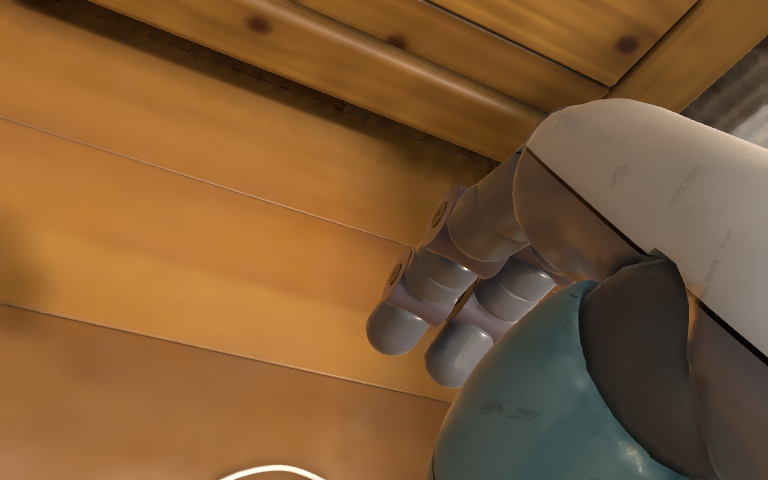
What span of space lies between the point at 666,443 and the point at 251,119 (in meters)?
0.561

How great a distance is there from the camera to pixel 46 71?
536 millimetres

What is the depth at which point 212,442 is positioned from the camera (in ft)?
1.435

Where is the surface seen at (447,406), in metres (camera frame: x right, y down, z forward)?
(0.048, 0.125, 0.542)

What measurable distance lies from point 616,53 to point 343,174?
0.809 feet

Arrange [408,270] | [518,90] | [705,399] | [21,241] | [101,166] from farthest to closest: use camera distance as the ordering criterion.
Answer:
1. [518,90]
2. [101,166]
3. [21,241]
4. [408,270]
5. [705,399]

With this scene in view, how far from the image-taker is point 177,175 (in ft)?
1.776

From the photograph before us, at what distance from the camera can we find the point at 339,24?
552mm

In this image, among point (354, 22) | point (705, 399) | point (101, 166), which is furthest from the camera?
point (354, 22)

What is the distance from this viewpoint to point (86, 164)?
507 millimetres

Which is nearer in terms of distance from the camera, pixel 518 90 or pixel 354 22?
pixel 354 22

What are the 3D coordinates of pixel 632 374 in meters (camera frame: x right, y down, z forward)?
(0.031, 0.017, 0.090)

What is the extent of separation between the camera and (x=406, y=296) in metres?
0.227

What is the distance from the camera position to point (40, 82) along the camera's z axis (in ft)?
1.731

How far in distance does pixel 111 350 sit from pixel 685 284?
40.8 cm

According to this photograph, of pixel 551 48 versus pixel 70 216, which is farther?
pixel 551 48

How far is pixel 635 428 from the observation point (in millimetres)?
91

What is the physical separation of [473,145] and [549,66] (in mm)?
94

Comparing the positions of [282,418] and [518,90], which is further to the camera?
[518,90]

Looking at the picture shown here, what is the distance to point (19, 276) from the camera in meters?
0.437

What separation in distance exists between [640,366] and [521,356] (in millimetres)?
17

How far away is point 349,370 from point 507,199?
14.35 inches

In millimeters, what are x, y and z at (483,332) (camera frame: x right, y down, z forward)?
(33, 31, 241)
